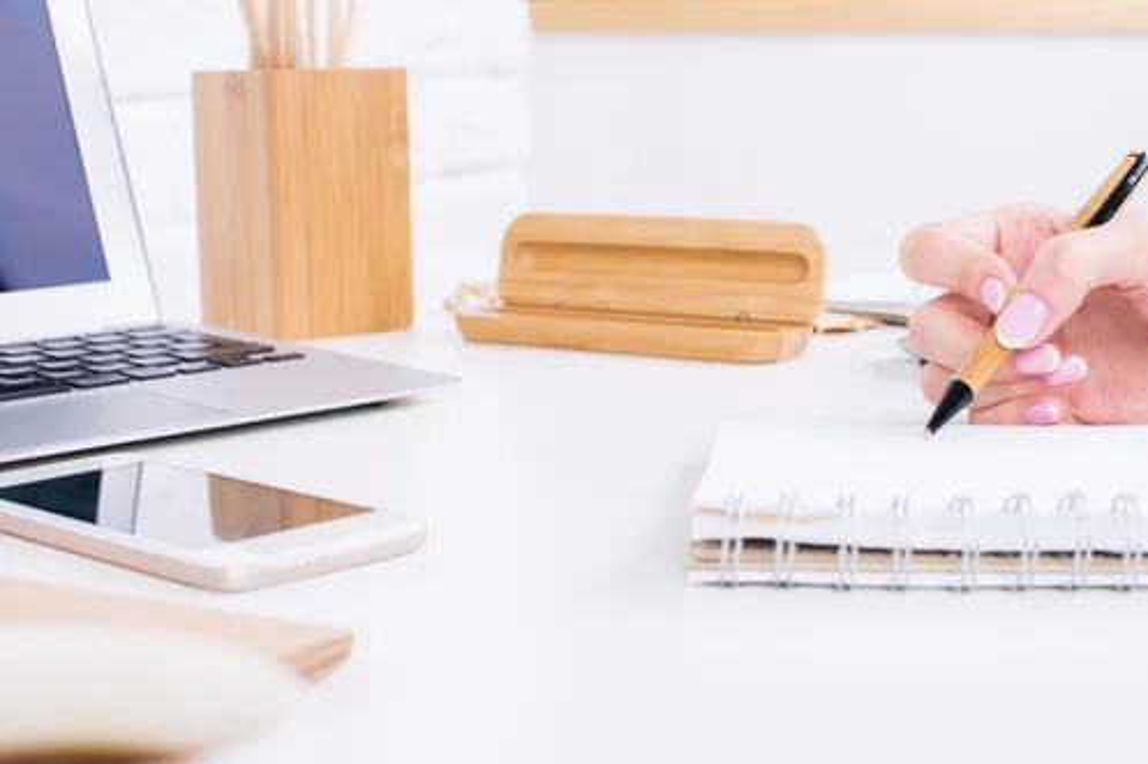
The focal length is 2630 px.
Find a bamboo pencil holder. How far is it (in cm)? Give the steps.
Position in the image: (303, 201)
Endpoints: (294, 70), (315, 338)
Apparent size = √((315 − 294)² + (338 − 70)²) = 269 px
Actual size ≈ 11.3 cm
Distance from the camera = focal length × actual size ÷ apparent size = 2630 × 11.3 ÷ 269 = 110.5 cm
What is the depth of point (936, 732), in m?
0.64
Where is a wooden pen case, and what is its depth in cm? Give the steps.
Position in the image: (657, 287)
Endpoints: (458, 315), (818, 287)
Apparent size = √((818 − 458)² + (315 − 287)²) = 361 px
Actual size ≈ 15.3 cm
Distance from the camera = focal length × actual size ÷ apparent size = 2630 × 15.3 ÷ 361 = 111.5 cm
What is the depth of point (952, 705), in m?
0.66
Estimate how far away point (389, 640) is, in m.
0.69
